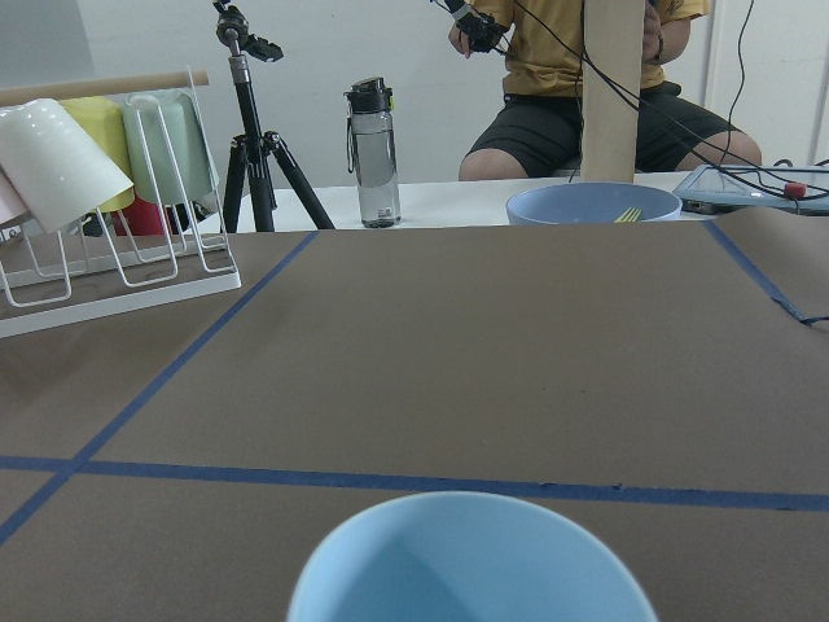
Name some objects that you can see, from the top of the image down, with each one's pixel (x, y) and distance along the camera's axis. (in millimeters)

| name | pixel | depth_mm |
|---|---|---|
| yellow cup | [102, 119] | 492 |
| clear water bottle | [371, 143] | 952 |
| black tripod | [250, 150] | 779 |
| white cup | [61, 174] | 437 |
| light blue tray | [706, 189] | 958 |
| blue bowl | [586, 201] | 782 |
| white cup | [13, 211] | 437 |
| yellow fork | [632, 214] | 752 |
| white dish rack | [68, 276] | 497 |

